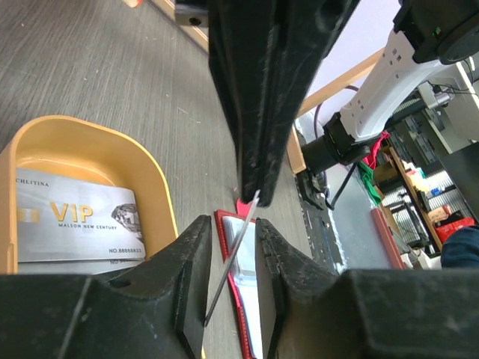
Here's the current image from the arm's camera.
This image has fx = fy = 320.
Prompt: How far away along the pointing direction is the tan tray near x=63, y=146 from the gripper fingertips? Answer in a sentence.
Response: The tan tray is 71 mm ahead.

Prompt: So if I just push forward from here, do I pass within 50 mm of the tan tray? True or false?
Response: false

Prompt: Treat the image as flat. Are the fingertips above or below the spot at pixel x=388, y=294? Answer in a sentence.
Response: The fingertips appear above the spot at pixel x=388, y=294 in the image.

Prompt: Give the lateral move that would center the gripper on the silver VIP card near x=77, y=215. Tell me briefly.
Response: 97 mm to the left, approximately.

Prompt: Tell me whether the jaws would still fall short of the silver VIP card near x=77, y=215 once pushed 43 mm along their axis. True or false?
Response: false

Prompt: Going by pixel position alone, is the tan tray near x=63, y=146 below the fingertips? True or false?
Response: False.

